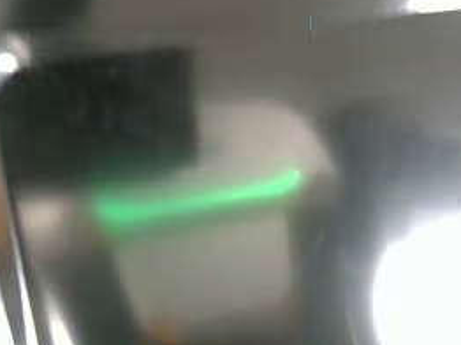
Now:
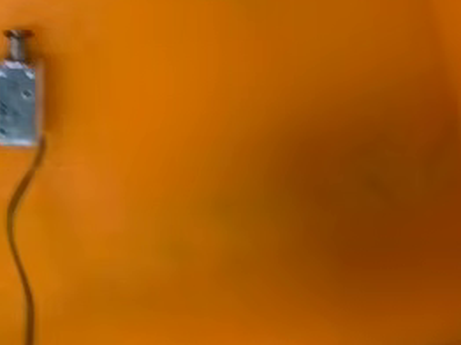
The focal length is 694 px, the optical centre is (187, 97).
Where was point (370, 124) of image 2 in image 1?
out of view
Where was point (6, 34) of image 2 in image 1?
out of view
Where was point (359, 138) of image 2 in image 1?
out of view
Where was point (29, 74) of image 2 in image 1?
out of view
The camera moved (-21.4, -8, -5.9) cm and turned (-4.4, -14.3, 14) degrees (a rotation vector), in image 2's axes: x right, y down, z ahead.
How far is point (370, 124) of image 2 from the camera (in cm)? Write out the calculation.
Same point in image 1: out of view, so can't triangulate
Estimated depth ~ 18.1 cm
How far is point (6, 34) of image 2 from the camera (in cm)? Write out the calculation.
Same point in image 1: out of view, so can't triangulate
Estimated depth ~ 16.3 cm
